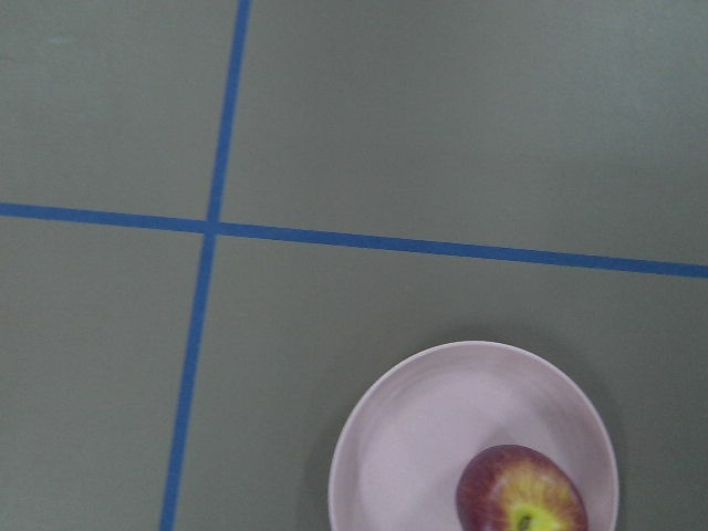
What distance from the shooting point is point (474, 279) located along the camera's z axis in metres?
0.400

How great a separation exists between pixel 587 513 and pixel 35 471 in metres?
0.396

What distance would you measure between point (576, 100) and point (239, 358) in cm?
34.2

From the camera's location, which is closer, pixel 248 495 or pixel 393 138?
pixel 248 495

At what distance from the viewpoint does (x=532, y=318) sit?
0.397 meters

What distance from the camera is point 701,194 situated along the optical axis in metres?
0.416

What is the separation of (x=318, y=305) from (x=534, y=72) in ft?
0.863

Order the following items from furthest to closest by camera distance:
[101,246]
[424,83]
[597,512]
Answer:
[424,83], [101,246], [597,512]

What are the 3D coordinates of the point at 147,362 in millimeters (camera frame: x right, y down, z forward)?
(-154, 70, 382)

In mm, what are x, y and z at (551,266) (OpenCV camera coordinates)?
(155, -1, 403)

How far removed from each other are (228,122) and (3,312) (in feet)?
0.729

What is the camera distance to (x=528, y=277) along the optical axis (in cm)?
40.1

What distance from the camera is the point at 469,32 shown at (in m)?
0.429

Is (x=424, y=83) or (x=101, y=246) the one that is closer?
(x=101, y=246)

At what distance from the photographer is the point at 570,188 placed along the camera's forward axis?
41.2 cm

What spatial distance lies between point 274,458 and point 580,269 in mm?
275

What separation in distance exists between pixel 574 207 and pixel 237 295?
275 mm

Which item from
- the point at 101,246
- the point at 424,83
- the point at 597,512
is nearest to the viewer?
the point at 597,512

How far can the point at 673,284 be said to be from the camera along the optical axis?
40.5cm

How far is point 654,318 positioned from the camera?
1.314 feet

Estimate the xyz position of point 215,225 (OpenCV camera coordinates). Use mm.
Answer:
(-108, -33, 398)

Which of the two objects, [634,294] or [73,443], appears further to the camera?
[634,294]

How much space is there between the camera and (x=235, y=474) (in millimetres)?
374
